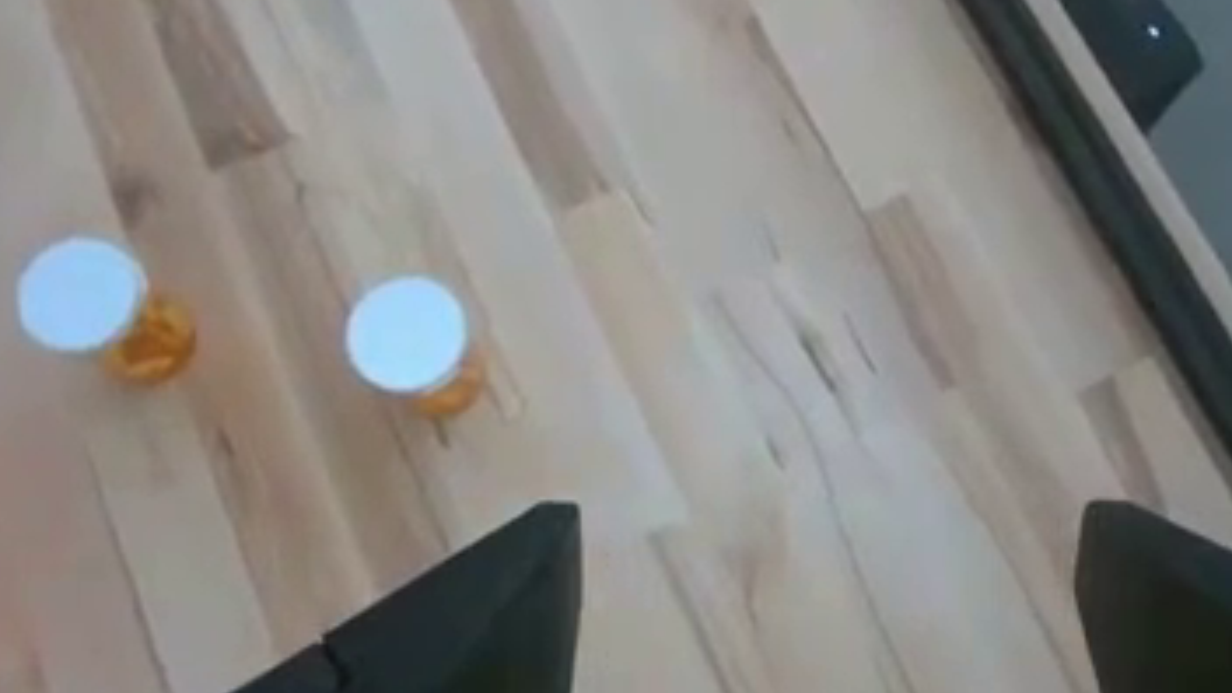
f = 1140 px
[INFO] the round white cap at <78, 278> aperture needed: 4.6cm
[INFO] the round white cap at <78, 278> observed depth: 42.9cm
